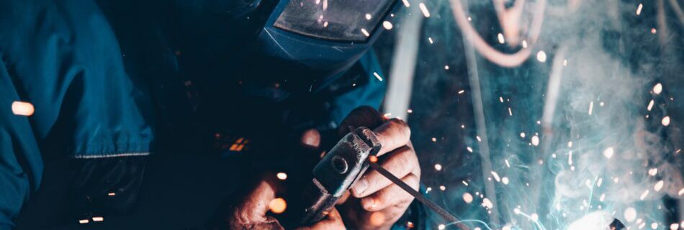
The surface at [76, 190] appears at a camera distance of 52.2 centimetres.
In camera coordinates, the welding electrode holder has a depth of 47.1 centimetres.
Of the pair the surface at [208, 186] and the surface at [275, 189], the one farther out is the surface at [208, 186].
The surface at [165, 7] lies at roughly 56.3 centimetres from the camera.
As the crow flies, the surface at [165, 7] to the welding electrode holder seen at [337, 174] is 28.5 centimetres.
